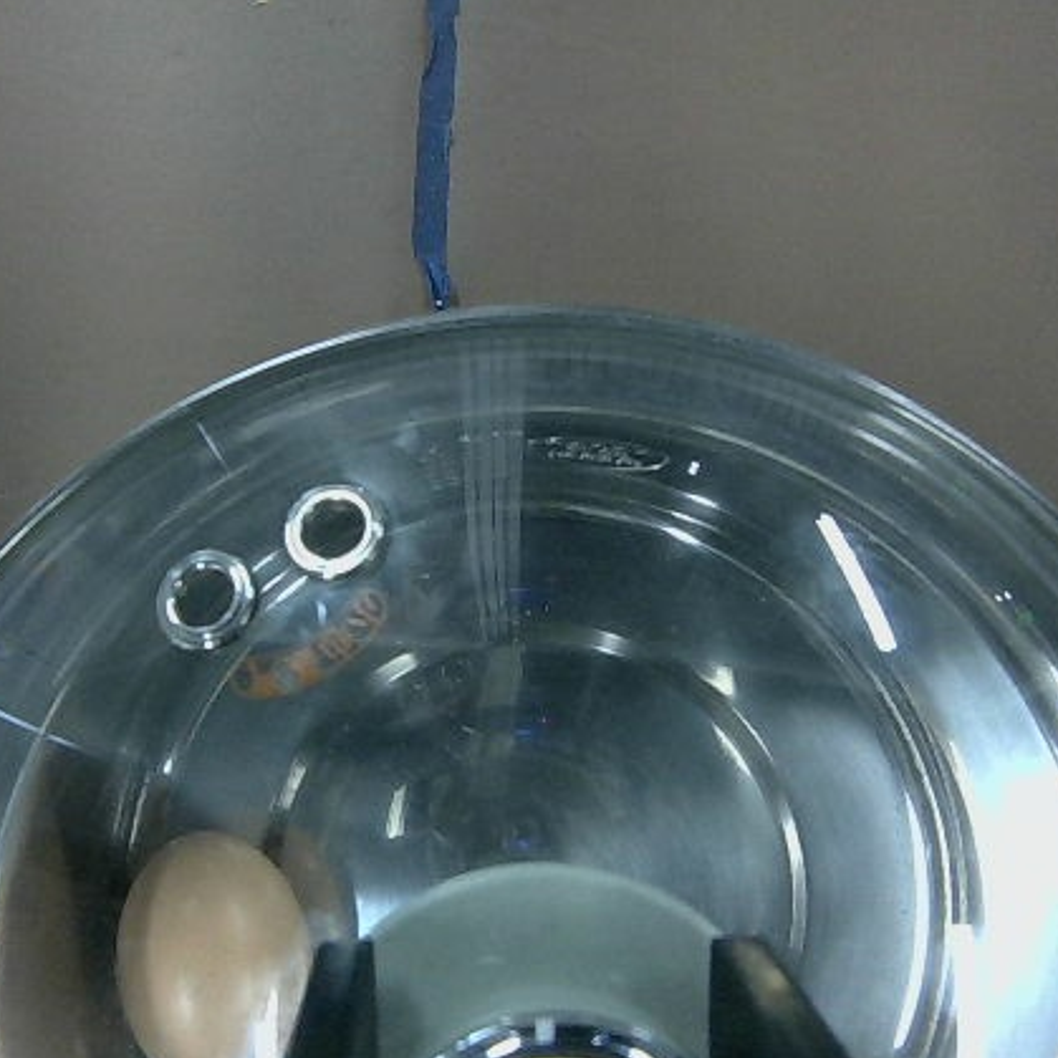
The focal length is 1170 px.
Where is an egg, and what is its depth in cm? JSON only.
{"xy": [210, 922], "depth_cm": 25.2}
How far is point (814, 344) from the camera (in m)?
0.331
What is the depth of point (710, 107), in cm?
33.6
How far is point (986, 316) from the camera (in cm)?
32.9
